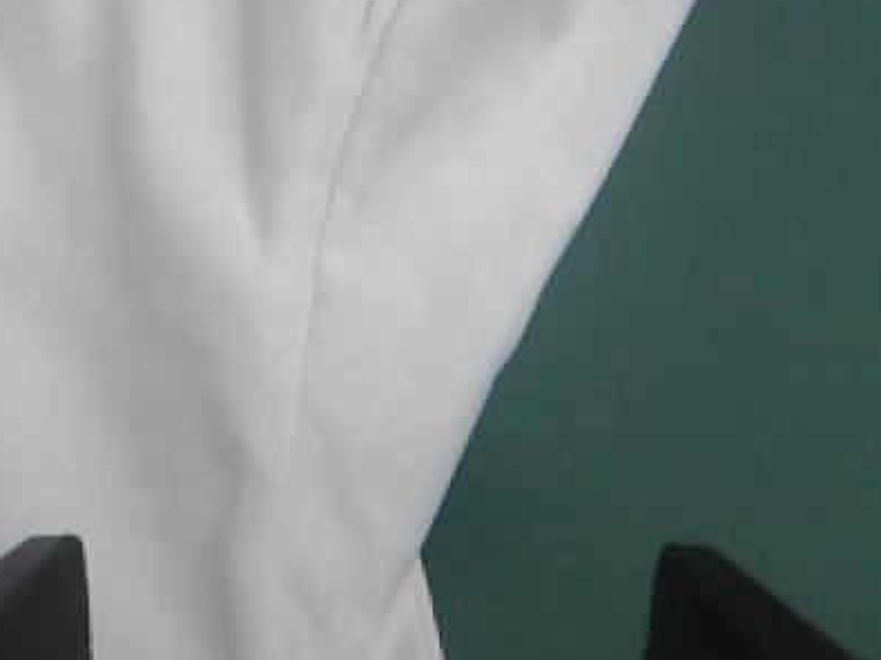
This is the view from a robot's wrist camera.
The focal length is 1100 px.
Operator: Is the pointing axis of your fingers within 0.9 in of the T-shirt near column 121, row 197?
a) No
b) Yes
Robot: a
